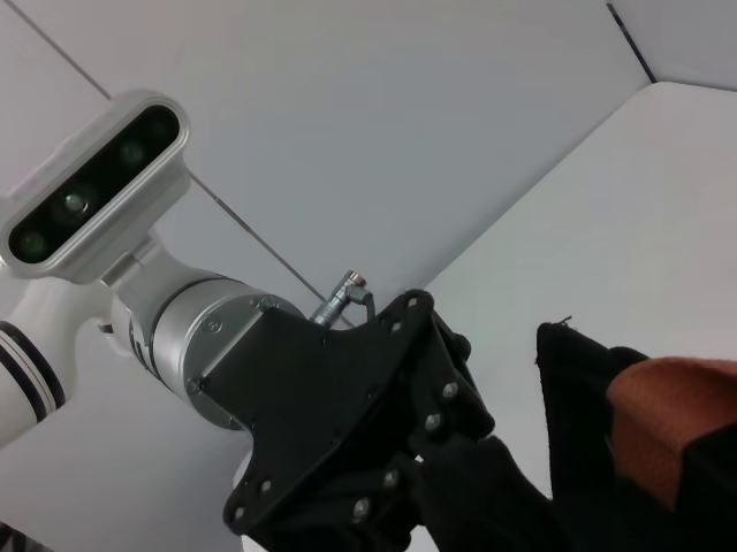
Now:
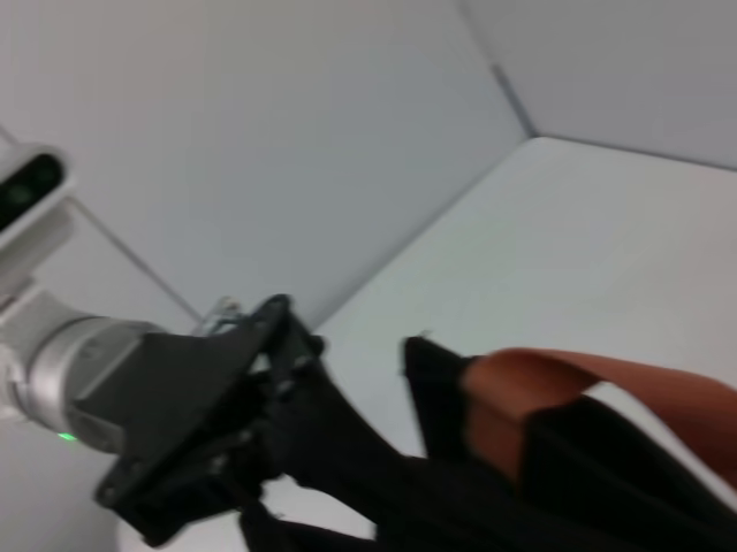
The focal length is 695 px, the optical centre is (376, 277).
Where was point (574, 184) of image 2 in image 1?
[703, 133]
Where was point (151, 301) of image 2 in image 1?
[255, 262]
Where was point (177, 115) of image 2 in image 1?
[278, 72]
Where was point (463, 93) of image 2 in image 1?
[577, 36]
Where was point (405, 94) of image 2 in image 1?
[514, 40]
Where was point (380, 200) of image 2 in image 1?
[485, 155]
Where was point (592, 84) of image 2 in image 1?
[727, 20]
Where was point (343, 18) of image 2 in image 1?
out of view
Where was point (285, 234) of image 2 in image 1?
[385, 192]
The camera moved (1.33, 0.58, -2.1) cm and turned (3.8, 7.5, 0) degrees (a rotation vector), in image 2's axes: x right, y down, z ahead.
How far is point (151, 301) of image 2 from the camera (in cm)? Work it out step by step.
Match in image 1: (255, 262)
Lens distortion: small
Corrected for the turn = (255, 262) rotated by (-3.8, -7.5, 0) degrees = (158, 308)
Disparity in x = 158 - 151 = 7 px, too small to triangulate
Estimated depth ≈ 71.3 cm
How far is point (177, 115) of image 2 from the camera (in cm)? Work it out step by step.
Match in image 1: (278, 72)
Lens distortion: small
Corrected for the turn = (278, 72) rotated by (-3.8, -7.5, 0) degrees = (185, 116)
Disparity in x = 185 - 177 = 8 px, too small to triangulate
Estimated depth ≈ 66.0 cm
